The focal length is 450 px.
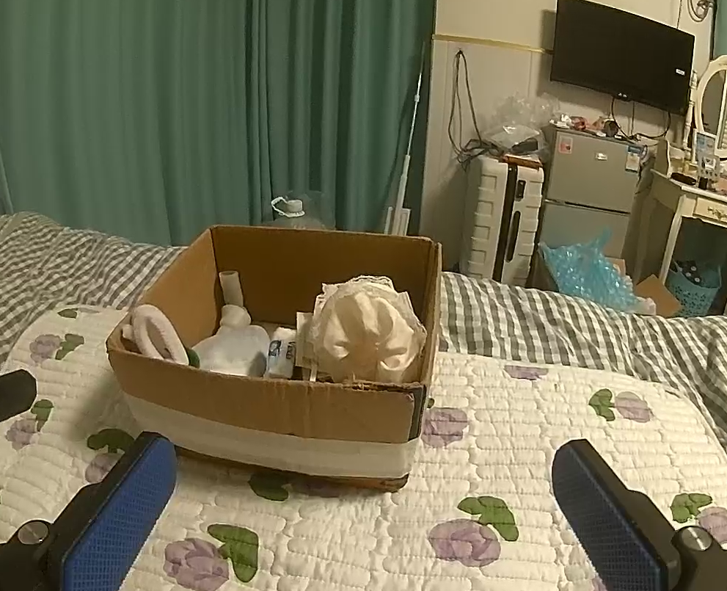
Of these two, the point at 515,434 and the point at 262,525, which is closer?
the point at 262,525

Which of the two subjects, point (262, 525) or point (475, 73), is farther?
point (475, 73)

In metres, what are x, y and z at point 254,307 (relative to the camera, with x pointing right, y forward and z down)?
(-0.112, 0.456, 0.012)

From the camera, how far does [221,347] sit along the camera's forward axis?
344 mm

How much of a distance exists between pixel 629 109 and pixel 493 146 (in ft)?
2.536

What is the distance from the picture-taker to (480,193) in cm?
172.6

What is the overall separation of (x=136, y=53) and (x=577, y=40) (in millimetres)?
1827

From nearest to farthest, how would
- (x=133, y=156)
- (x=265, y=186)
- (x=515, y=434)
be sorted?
1. (x=515, y=434)
2. (x=133, y=156)
3. (x=265, y=186)

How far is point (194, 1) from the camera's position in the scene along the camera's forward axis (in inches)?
58.28

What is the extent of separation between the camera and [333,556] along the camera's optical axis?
258 mm

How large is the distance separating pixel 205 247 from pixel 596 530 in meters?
0.398

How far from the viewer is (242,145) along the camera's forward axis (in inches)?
85.34

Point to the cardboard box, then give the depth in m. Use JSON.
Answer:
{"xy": [287, 401], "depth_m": 0.259}

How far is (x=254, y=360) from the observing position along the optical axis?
34.8 centimetres

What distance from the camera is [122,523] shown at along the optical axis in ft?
0.250

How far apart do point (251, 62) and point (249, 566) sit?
7.446ft

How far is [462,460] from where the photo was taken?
0.335 m

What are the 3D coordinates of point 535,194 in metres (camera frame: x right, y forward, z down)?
(0.684, 1.681, -0.402)
